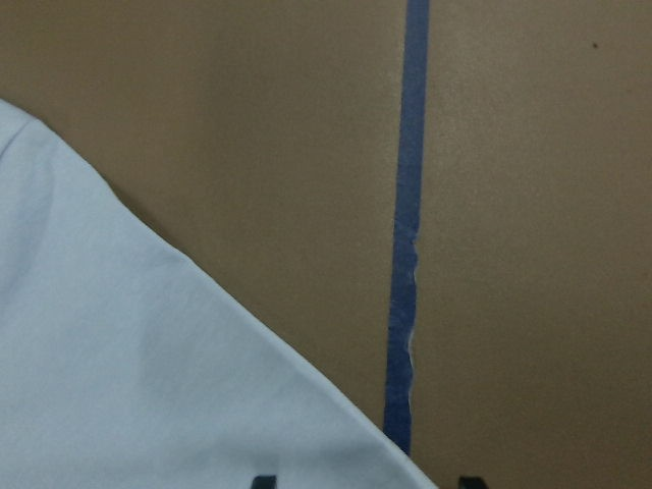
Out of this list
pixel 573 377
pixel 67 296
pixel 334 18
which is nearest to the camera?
pixel 573 377

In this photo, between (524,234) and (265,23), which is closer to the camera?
(524,234)

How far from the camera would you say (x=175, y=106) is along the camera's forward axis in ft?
0.702

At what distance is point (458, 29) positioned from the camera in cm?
21.2

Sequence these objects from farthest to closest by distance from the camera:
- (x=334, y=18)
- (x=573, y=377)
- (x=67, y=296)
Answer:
(x=334, y=18) → (x=67, y=296) → (x=573, y=377)

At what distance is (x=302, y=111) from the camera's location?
20.8 cm

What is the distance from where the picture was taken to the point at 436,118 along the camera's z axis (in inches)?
7.96

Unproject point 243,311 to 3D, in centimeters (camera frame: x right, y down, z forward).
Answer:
(-3.3, 2.7, 18.9)

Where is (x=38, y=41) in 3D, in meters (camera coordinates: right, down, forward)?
(-0.141, -0.099, 0.229)

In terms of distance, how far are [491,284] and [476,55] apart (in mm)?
102

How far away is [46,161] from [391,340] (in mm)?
171

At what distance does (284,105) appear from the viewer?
0.210 meters

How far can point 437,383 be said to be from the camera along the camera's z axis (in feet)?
0.577

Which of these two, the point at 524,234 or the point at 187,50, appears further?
the point at 187,50

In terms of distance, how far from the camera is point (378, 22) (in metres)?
0.216

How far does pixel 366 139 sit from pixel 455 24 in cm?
6.9

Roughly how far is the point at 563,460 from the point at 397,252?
0.311ft

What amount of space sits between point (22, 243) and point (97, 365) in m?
0.064

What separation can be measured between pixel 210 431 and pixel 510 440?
111 millimetres

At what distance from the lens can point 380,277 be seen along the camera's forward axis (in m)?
0.188

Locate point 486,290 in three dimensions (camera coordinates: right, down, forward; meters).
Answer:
(0.062, 0.019, 0.183)

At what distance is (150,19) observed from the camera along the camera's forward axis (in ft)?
0.743

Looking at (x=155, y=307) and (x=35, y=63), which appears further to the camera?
(x=35, y=63)
